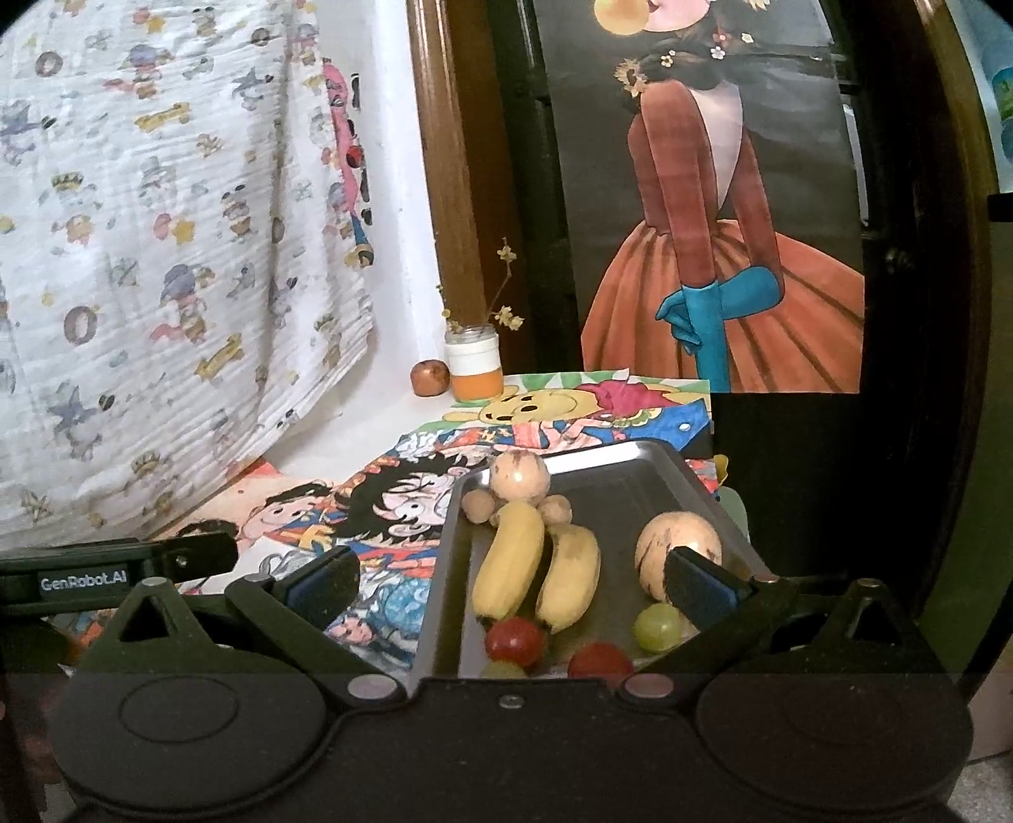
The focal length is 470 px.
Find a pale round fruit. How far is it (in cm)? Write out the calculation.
Position in the image: (518, 475)
Opposite edges: (490, 474), (550, 478)
Size in the image = sqrt((550 - 490)**2 + (478 - 474)**2) = 60 px
Actual size ~ 4.8 cm
Depth = focal length * actual size / size in the image = 470 * 4.8 / 60 = 37.6 cm
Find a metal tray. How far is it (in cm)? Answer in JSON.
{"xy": [617, 487], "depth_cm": 40.3}
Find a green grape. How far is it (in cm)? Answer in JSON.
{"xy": [659, 624], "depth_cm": 22.1}
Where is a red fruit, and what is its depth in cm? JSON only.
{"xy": [515, 638], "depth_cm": 22.4}
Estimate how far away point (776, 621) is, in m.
0.069
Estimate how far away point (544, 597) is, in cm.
25.0
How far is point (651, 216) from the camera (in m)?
0.813
